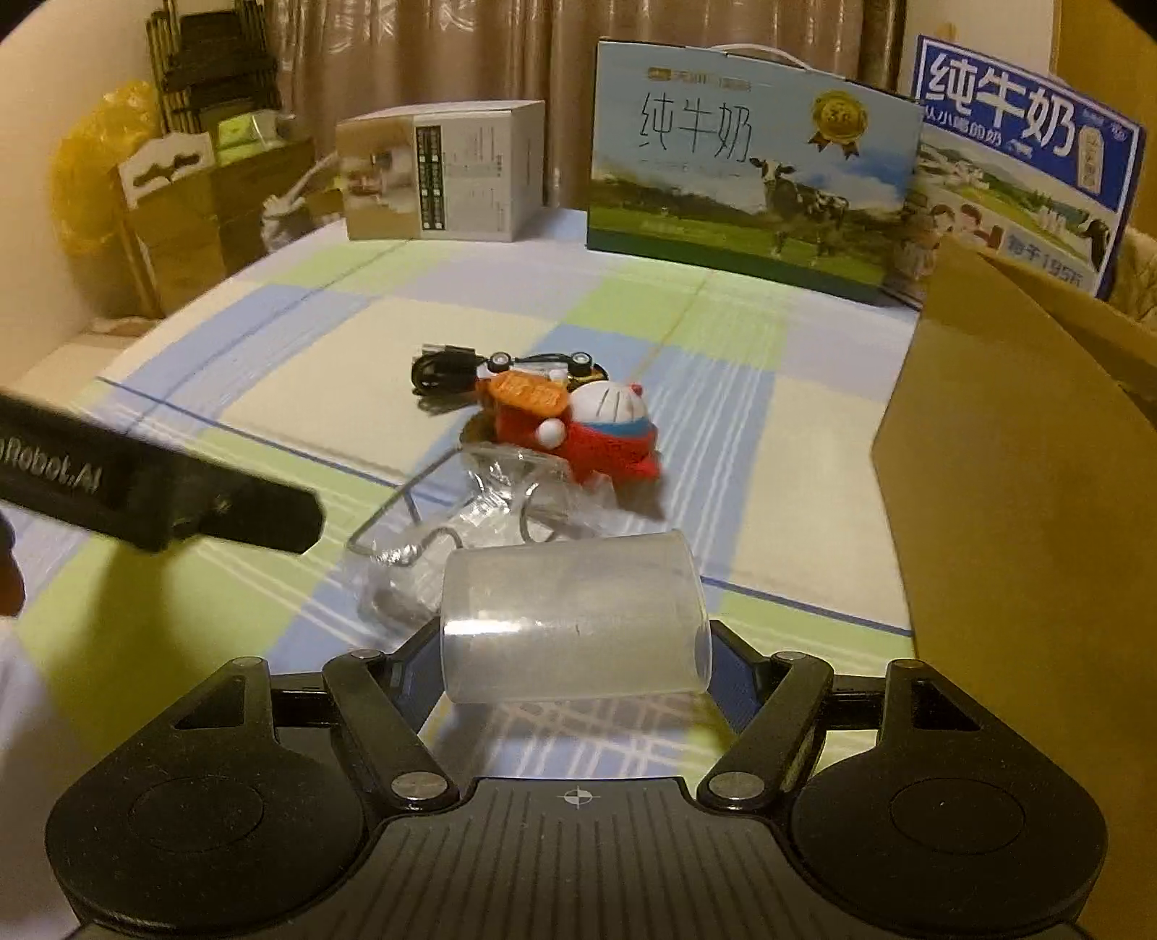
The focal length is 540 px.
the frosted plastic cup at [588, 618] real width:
3.9 centimetres
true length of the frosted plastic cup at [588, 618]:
6.3 centimetres
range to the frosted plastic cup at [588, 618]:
12.4 centimetres
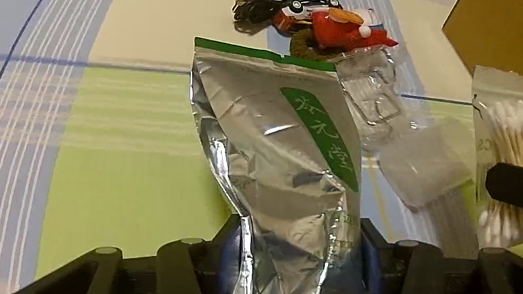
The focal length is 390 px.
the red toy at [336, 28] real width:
2.8 centimetres
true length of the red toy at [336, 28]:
6.2 centimetres
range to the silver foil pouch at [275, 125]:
14.7 centimetres
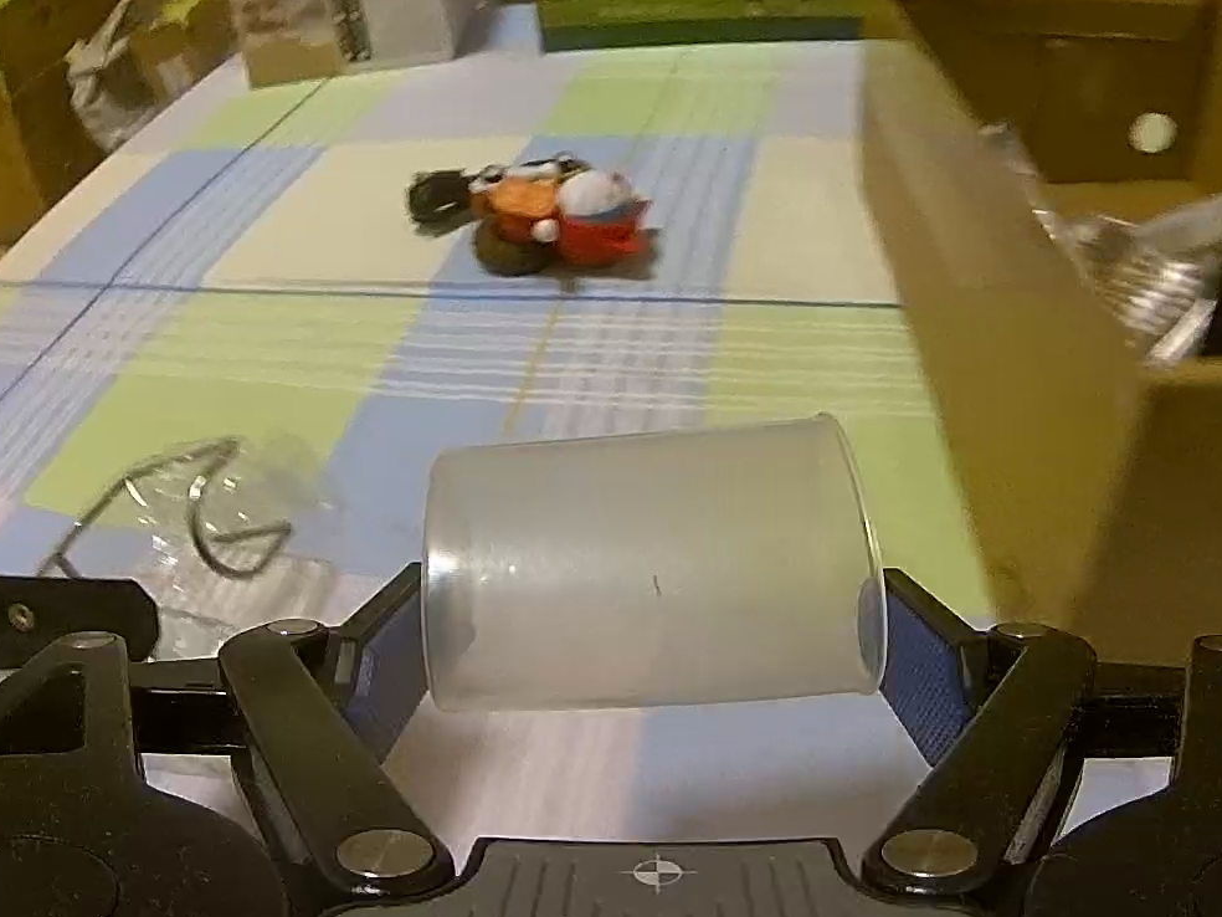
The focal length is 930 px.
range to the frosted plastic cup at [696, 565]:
12.6 centimetres
